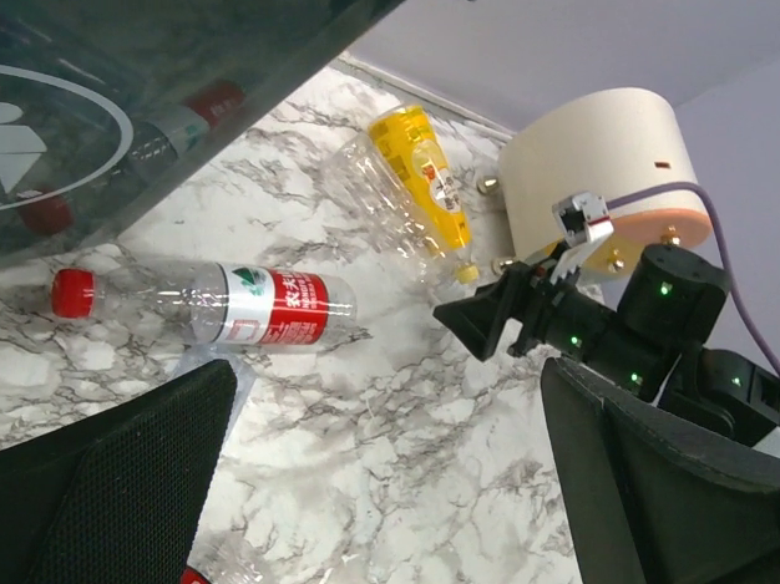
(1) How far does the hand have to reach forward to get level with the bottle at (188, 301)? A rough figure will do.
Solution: 0.19 metres
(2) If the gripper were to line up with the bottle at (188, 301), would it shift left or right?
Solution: left
